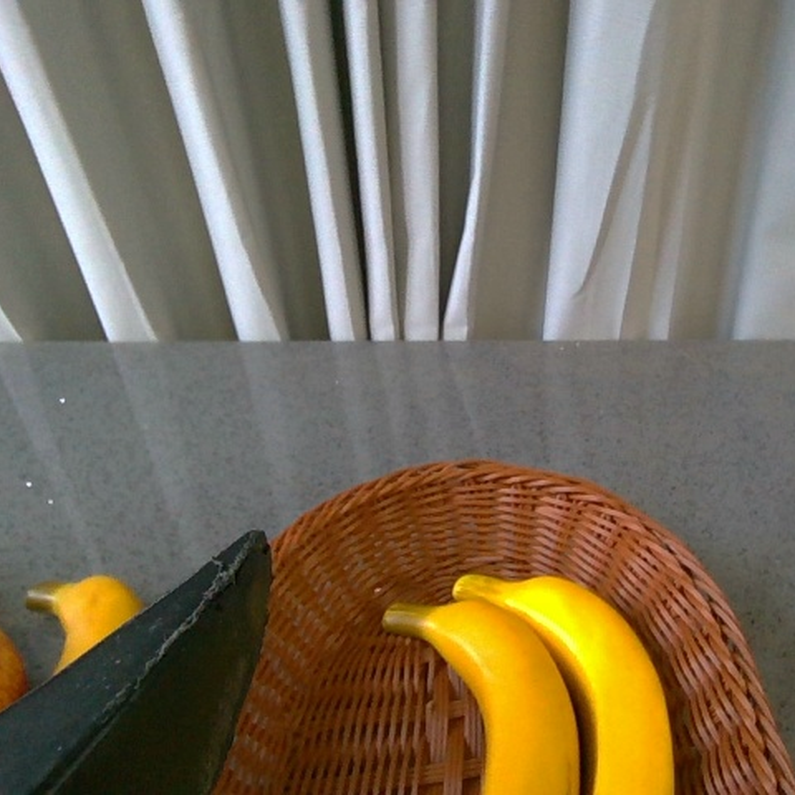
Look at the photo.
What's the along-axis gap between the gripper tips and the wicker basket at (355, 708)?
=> Around 12.7 centimeters
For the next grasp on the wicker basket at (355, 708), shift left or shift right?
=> Left
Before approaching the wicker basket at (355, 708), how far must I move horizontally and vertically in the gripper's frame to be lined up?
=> Left: 7.4 centimeters, down: 21.9 centimeters
